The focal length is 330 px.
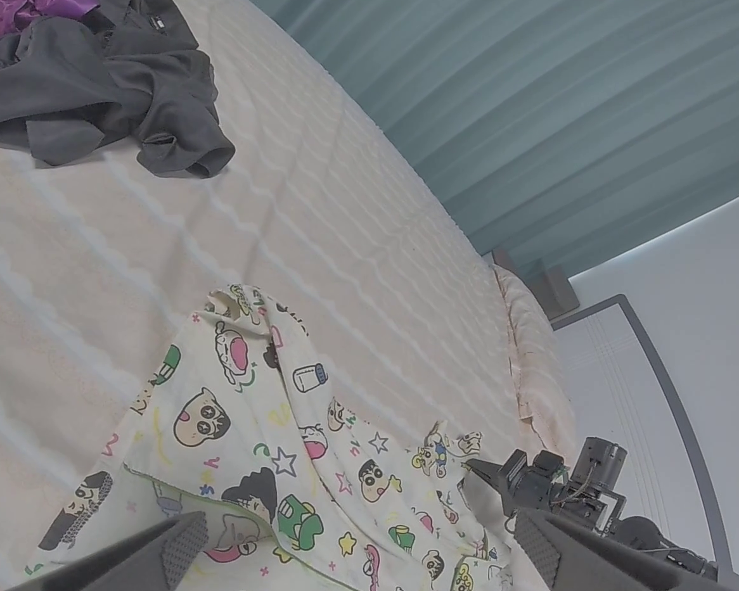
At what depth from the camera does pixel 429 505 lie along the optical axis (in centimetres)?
35.4

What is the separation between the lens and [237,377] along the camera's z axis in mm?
270

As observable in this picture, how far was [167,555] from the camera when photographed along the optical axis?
5.8cm

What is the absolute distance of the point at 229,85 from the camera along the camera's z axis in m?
0.507

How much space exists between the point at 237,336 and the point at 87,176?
217 millimetres

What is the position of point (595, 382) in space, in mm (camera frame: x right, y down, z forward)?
(846, 292, 1051)

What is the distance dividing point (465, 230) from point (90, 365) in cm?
159.2

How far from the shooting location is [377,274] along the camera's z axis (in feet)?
1.826

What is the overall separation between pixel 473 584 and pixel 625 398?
972 millimetres

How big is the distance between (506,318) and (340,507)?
36.94 inches

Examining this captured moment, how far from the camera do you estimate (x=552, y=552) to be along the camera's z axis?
0.200 feet

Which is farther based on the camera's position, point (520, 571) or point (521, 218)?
point (521, 218)

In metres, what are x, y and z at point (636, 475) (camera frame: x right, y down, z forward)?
(0.811, 0.497, 0.718)

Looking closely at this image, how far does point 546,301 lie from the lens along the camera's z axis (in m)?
1.481

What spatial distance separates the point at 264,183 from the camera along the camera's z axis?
1.457 feet

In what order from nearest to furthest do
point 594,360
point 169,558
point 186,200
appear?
point 169,558 → point 186,200 → point 594,360

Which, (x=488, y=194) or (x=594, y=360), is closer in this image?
(x=594, y=360)

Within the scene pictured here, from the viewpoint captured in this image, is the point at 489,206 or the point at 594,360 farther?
the point at 489,206

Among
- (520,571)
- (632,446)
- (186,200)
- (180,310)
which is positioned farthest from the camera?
(632,446)

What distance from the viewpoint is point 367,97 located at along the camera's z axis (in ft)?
4.267

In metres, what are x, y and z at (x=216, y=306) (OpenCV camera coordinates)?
(-0.141, 0.007, 0.287)

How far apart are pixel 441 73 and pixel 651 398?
4.619ft

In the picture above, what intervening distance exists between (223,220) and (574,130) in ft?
4.791
